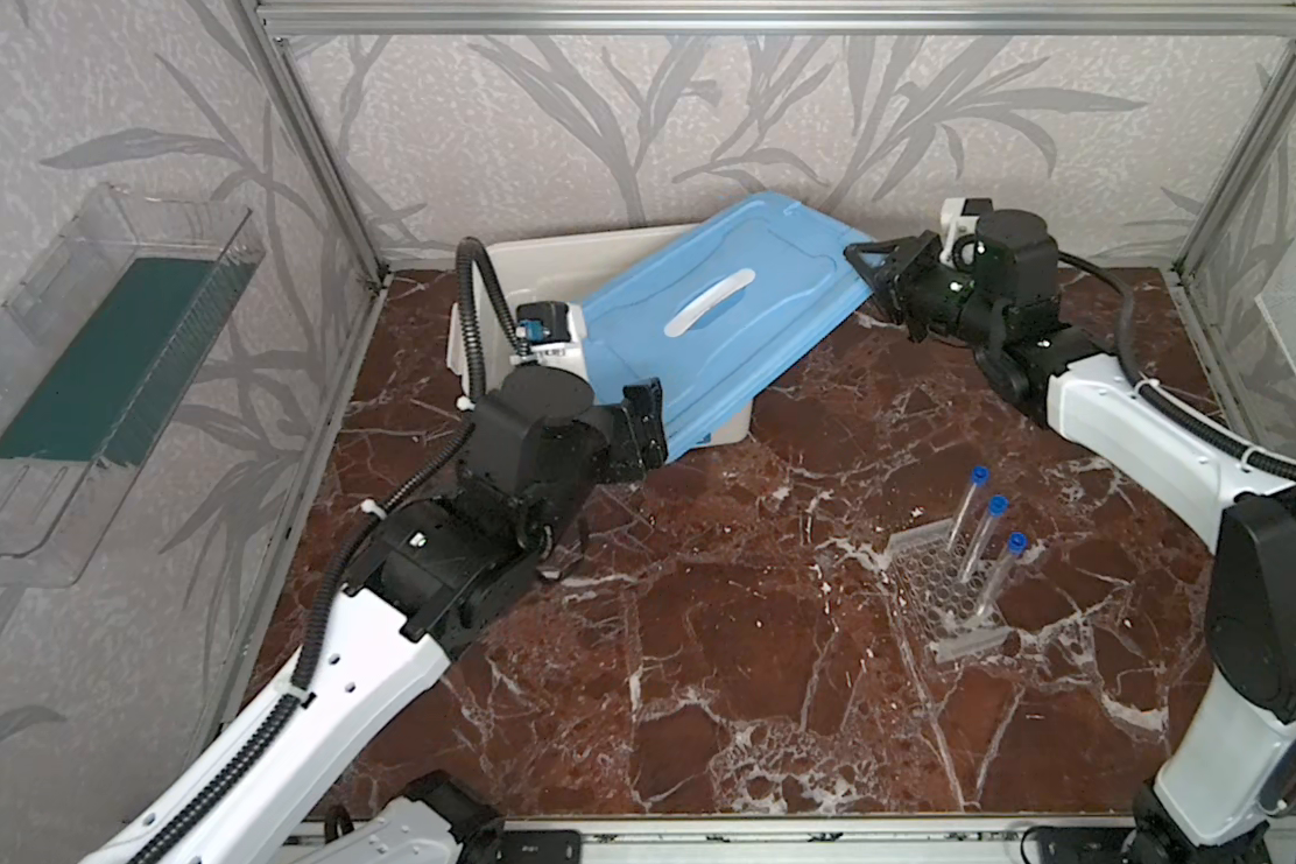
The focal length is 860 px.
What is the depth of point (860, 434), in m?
1.060
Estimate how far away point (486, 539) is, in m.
0.507
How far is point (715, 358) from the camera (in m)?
0.848
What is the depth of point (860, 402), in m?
1.089
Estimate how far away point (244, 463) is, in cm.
97.8
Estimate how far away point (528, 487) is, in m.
0.526
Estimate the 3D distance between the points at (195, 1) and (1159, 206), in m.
1.211
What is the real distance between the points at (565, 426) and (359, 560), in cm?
13.7
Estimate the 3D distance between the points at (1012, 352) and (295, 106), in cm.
87.7
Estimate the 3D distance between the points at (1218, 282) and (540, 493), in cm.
108.1
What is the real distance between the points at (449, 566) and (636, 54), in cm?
71.9
